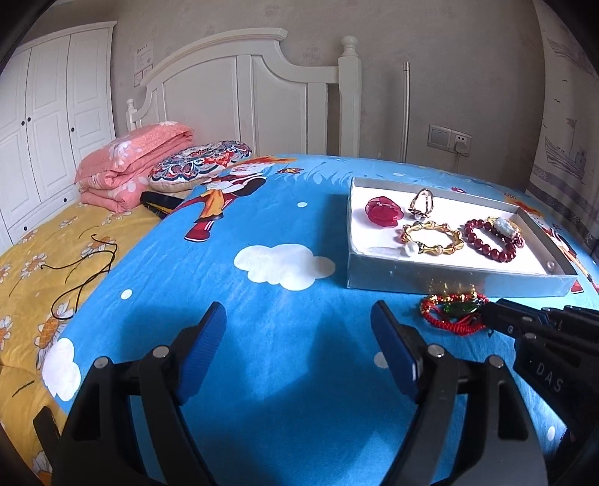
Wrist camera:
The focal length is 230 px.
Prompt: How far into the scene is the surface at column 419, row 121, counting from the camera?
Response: That's 67.0 cm.

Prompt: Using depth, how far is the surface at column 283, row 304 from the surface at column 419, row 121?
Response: I get 84.3 cm.

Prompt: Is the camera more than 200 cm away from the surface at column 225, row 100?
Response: No

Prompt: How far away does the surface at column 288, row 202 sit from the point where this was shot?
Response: Roughly 30.5 cm.

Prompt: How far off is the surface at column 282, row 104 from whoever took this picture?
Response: Close to 79.3 cm.

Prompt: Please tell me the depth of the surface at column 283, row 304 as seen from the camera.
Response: Maybe 16.4 cm.

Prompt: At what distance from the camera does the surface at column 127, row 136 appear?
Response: I'd say 82.0 cm.

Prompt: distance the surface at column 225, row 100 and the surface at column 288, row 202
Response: approx 88.4 cm

